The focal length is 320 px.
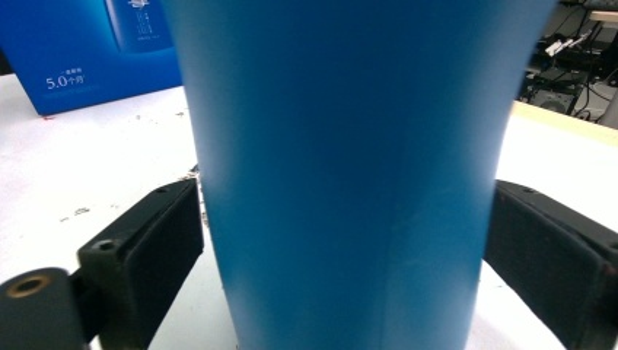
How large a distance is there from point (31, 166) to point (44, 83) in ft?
0.378

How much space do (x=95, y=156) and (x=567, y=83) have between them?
147.3cm

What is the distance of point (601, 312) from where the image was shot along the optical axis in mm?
61

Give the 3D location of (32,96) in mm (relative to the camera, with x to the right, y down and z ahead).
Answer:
(-272, -77, 310)

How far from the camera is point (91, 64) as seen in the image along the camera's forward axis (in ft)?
1.066

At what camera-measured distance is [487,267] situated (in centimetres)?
15.2

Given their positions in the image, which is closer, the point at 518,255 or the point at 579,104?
the point at 518,255

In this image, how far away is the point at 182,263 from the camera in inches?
3.33

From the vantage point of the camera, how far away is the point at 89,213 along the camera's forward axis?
0.650 ft

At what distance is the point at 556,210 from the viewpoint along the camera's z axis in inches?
2.85

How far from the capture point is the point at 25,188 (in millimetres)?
222

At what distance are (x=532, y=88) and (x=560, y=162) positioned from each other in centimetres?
130.4

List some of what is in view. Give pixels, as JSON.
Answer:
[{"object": "bottle", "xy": [343, 146]}]

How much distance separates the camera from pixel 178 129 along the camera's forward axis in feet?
0.955

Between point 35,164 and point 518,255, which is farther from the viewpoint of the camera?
point 35,164

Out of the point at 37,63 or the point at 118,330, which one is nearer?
the point at 118,330

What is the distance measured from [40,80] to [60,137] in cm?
7.3

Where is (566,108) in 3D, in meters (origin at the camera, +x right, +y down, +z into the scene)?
(0.933, -0.239, 1.138)
